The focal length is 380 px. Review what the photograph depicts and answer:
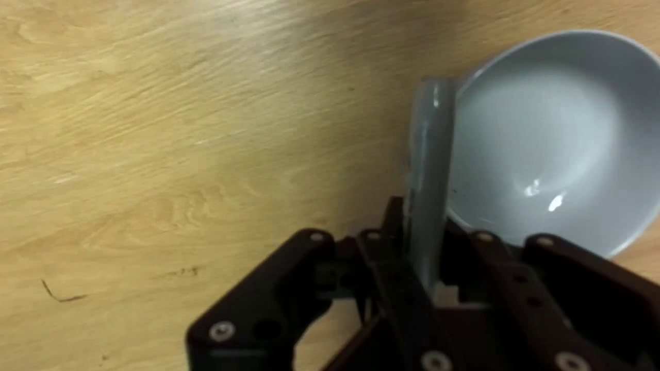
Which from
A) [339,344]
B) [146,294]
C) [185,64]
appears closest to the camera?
[339,344]

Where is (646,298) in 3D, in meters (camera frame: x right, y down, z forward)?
(0.081, 0.029, 0.098)

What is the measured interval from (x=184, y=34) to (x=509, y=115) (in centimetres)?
26.2

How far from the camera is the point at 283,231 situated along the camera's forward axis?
33.8 cm

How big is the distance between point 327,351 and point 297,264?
0.100 feet

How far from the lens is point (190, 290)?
35.3cm

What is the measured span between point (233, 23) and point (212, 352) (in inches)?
10.28

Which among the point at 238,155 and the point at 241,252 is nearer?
the point at 238,155

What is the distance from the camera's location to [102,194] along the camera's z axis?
32.0cm

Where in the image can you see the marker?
(433, 139)

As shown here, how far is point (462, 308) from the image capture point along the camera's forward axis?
97mm

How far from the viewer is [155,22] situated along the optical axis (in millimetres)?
279

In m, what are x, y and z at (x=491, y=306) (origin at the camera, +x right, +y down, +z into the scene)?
(0.039, 0.030, 0.094)

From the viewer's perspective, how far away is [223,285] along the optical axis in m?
0.353

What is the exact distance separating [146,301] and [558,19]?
1.397 feet

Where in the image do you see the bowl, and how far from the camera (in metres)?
[541, 118], 0.310 metres

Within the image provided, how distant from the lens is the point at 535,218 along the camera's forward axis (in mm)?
338

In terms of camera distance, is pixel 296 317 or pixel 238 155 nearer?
pixel 296 317

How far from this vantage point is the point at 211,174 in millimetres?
319
